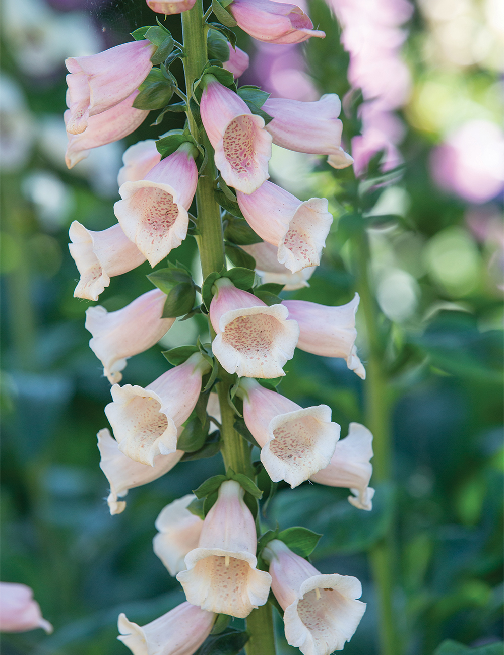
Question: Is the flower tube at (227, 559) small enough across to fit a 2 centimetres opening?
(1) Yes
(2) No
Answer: (2) No

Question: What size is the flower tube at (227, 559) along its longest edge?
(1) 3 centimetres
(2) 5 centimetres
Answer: (2) 5 centimetres

